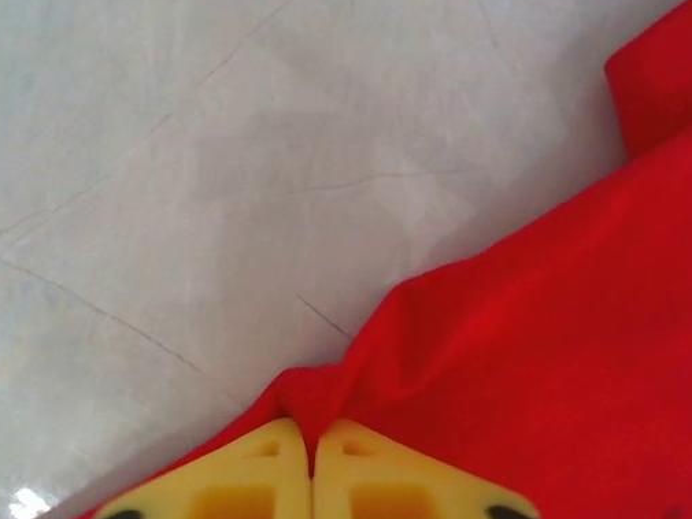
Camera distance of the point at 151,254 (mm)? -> 88 mm
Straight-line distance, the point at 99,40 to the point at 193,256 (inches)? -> 1.5 in
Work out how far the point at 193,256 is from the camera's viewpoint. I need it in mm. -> 88 mm
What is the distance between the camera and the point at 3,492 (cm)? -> 9.1 cm
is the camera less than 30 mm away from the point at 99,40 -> no
